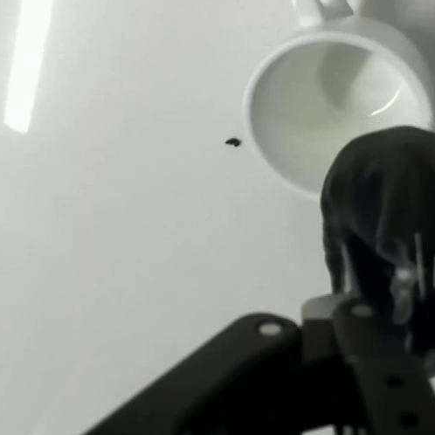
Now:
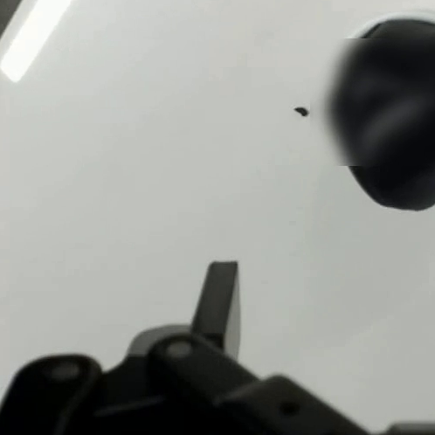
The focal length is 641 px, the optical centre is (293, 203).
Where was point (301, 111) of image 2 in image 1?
[233, 142]
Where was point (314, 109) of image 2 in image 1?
[246, 138]
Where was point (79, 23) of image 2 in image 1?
out of view
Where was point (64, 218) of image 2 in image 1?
[62, 302]
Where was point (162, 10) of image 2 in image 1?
[62, 86]
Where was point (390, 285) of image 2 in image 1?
hidden
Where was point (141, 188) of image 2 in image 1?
[117, 256]
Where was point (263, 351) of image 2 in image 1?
hidden
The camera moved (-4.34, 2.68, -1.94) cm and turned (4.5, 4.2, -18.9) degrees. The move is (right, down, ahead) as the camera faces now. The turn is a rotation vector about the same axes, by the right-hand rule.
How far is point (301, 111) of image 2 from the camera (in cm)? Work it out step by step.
Same point in image 1: (233, 142)
Lens distortion: small
Corrected for the turn = (233, 142) rotated by (-4.5, -4.2, 18.9) degrees = (201, 167)
Disparity in x = 201 - 301 = -100 px
Pixels from centre = 201 - 293 = -92 px
Depth = (focal length * move right - pixels from centre * move ahead) / disparity = (641 * (-4.34) - (-92) * (-1.94)) / (-100) = (-2781.94 - 178.48) / (-100) = -2960.42 / (-100) = 29.6 cm
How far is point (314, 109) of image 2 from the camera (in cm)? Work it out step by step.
Same point in image 1: (246, 138)
Lens distortion: small
Corrected for the turn = (246, 138) rotated by (-4.5, -4.2, 18.9) degrees = (215, 168)
Disparity in x = 215 - 314 = -99 px
Pixels from centre = 215 - 293 = -78 px
Depth = (focal length * move right - pixels from centre * move ahead) / disparity = (641 * (-4.34) - (-78) * (-1.94)) / (-99) = (-2781.94 - 151.32) / (-99) = -2933.26 / (-99) = 29.6 cm
